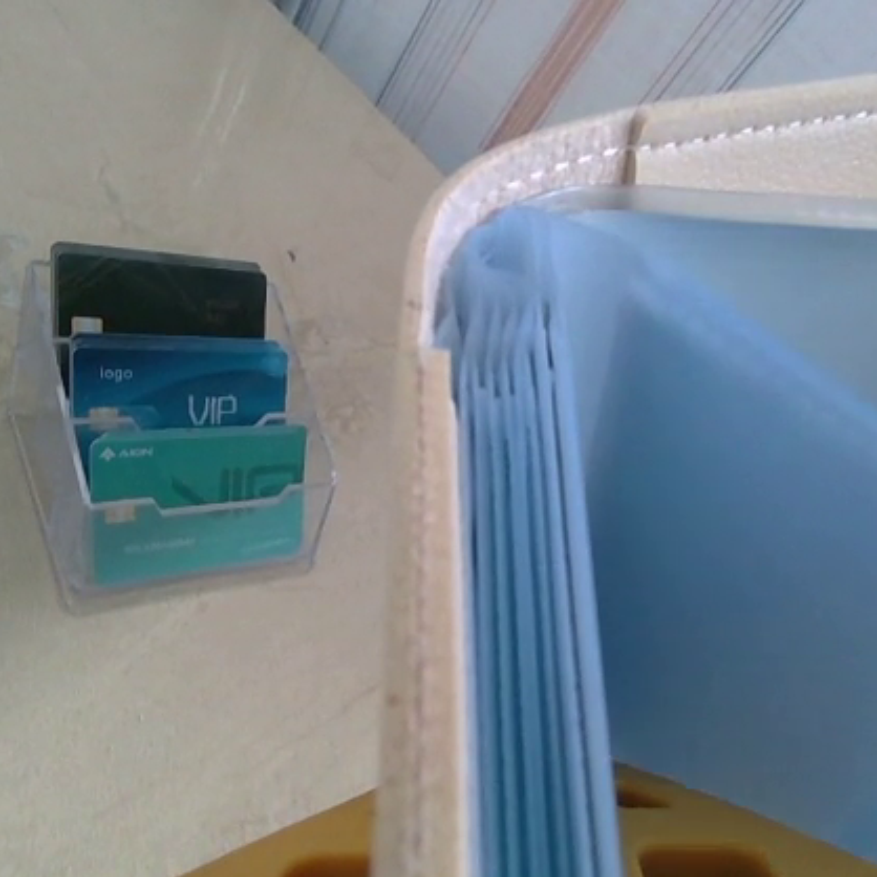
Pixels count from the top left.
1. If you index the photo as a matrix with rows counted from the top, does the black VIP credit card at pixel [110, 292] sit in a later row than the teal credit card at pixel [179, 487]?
no
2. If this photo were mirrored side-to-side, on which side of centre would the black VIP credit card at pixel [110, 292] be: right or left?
right
